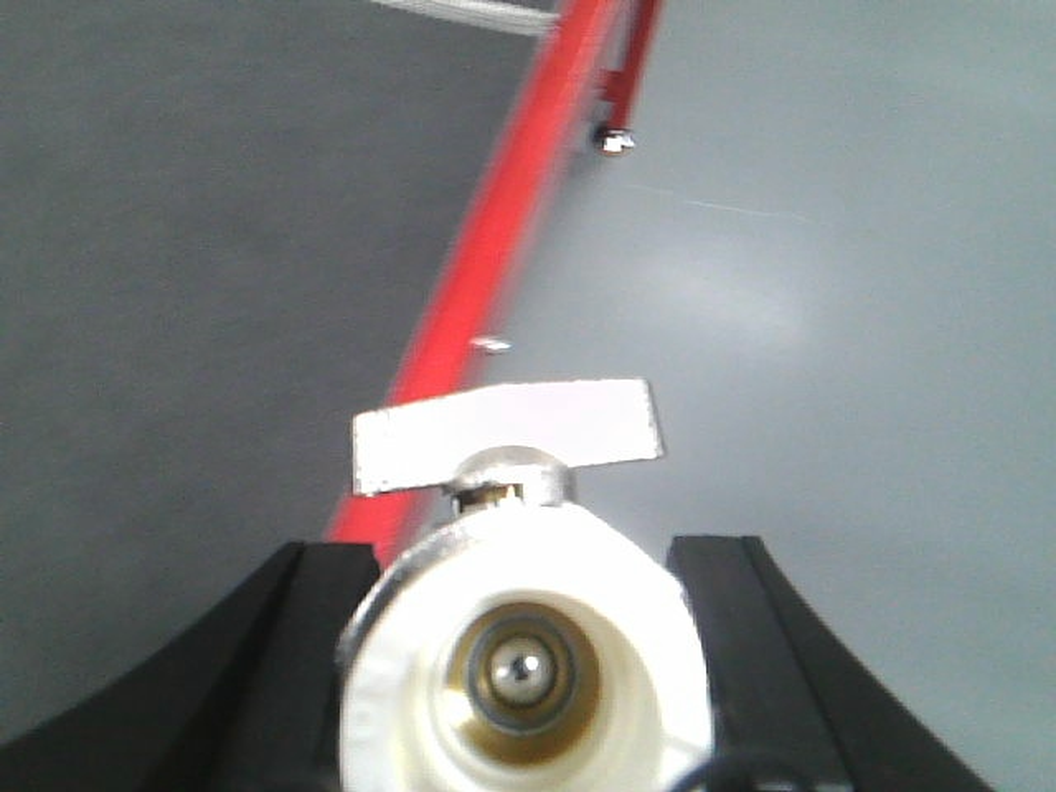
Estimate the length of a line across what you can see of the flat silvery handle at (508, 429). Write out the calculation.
Physical size ≈ 5.4 cm
Endpoints: (353, 450), (654, 411)
Size in pixels = √((654 - 353)² + (450 - 411)²) = 304 px
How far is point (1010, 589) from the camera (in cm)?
132.7
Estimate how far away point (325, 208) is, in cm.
58.4
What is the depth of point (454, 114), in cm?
63.4
